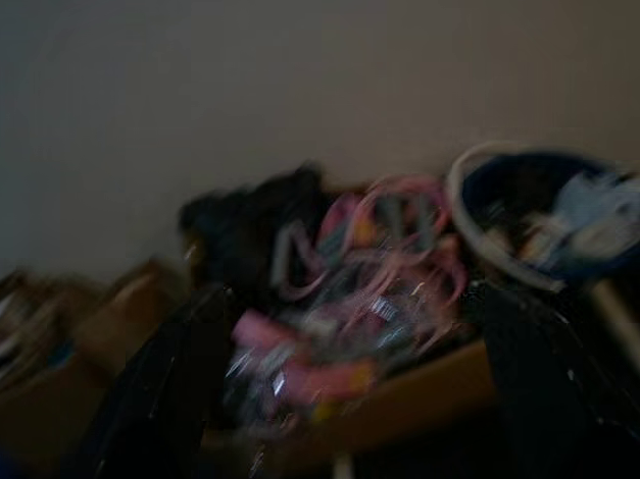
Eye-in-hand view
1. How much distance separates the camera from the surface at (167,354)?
0.076 m
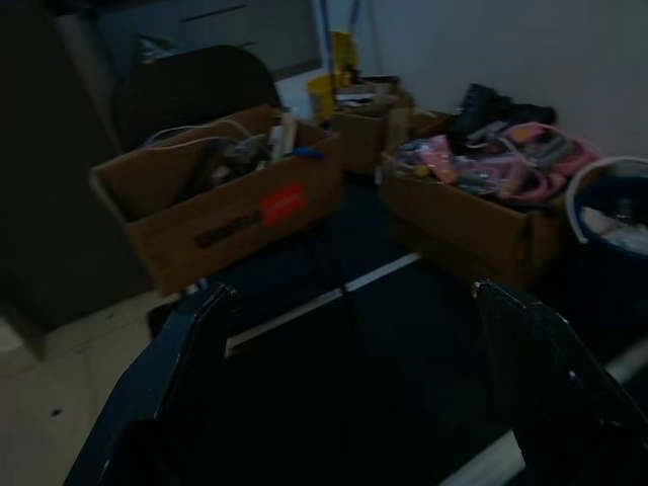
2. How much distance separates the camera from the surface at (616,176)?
1.020 m
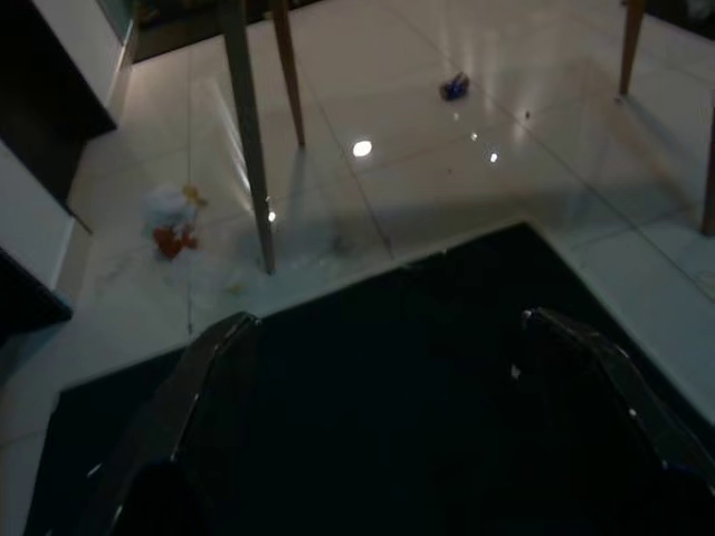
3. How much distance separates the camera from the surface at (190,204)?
1.328 m
